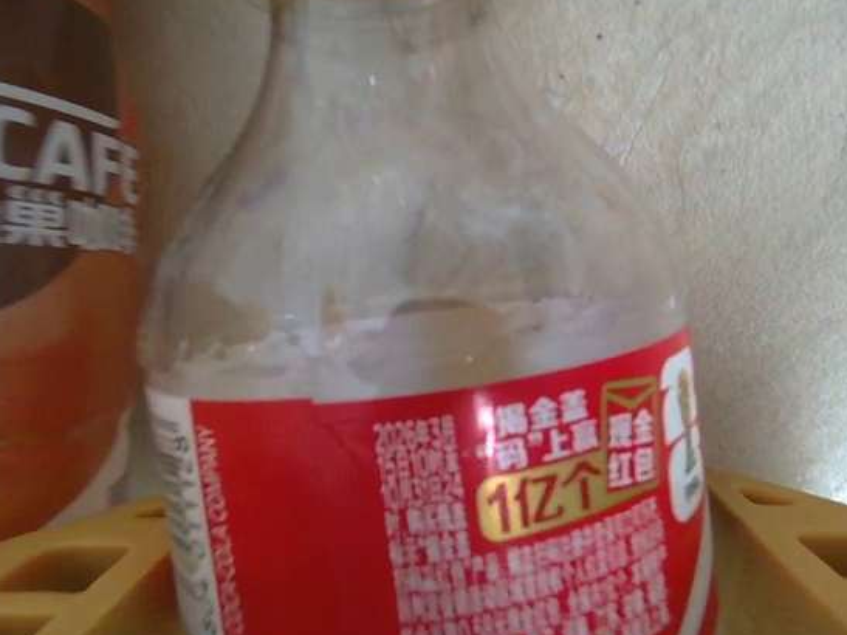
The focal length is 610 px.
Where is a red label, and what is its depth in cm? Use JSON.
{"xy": [517, 516], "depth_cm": 5.6}
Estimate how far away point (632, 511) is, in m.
0.060
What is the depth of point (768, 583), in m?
0.063
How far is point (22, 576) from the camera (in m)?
0.067
